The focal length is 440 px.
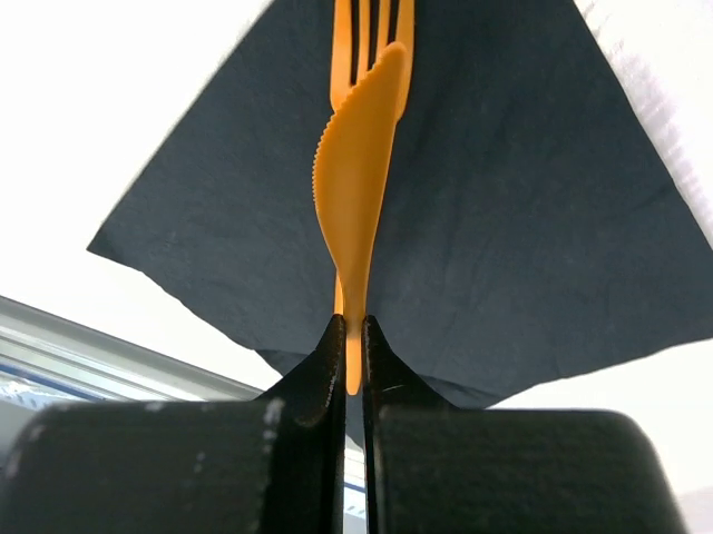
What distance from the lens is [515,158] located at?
0.444 ft

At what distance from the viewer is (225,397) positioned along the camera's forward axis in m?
0.288

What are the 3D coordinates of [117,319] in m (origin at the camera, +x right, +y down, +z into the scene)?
(-0.141, 0.029, 0.250)

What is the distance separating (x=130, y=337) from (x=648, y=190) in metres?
0.271

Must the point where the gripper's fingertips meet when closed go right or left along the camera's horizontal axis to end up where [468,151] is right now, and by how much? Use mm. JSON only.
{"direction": "right", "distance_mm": 35}

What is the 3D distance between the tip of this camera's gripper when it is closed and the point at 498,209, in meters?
0.061

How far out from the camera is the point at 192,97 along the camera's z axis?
0.141 meters

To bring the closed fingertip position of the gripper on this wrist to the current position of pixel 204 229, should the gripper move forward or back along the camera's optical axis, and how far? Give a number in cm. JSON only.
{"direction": "forward", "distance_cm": 3.2}

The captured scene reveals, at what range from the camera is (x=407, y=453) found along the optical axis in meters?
0.032

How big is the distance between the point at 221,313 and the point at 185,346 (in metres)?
0.053

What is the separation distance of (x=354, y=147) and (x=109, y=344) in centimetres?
24.5

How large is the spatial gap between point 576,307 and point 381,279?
0.080 meters

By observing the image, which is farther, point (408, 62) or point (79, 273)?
point (79, 273)

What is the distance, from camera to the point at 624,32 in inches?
4.24

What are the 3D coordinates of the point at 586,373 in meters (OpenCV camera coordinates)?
(0.107, 0.049, 0.205)

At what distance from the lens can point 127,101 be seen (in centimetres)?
14.8

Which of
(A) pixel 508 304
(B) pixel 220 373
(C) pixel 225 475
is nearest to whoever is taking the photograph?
(C) pixel 225 475

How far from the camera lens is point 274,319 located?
0.712ft

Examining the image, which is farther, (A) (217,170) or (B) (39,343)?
(B) (39,343)

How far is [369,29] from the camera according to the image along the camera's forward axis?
0.115 meters

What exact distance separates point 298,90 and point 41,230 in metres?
0.157

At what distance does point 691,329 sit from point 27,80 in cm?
26.5

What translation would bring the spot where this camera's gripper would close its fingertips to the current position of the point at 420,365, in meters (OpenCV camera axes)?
(0.031, 0.032, 0.074)

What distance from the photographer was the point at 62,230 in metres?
0.203

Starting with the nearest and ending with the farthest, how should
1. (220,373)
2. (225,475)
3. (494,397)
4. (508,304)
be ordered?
(225,475)
(508,304)
(494,397)
(220,373)

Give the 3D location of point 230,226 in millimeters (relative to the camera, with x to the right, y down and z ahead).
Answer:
(-54, -18, 178)

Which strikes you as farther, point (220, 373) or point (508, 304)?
point (220, 373)
